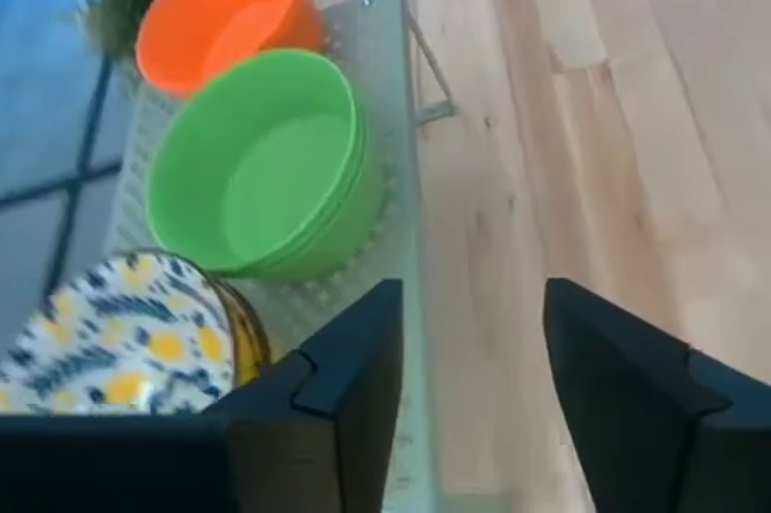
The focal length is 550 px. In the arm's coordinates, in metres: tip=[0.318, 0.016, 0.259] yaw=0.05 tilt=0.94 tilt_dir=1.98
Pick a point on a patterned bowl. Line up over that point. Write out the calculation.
Patterned bowl: pixel (133, 333)
Spot straight below the gripper: (644, 444)
Error right in the picture ≈ -0.178 m
Error up in the picture ≈ 0.033 m
Picture right, in the arm's axes = (cos(yaw), sin(yaw)) = (cos(0.05), sin(0.05)) = (0.999, 0.050)
Picture up, in the arm's axes = (-sin(yaw), cos(yaw)) = (-0.050, 0.999)
Move = error right × picture right + error up × picture up = -0.178 × (0.999, 0.050) + 0.033 × (-0.050, 0.999) = (-0.179, 0.024) m
Target = tip + move = (0.318, 0.016) + (-0.179, 0.024) = (0.139, 0.040) m
Length of the move = √((-0.179)² + 0.024²) = 0.181 m
Lined up already (within 0.02 m)? 0.181 ≥ 0.02, so no
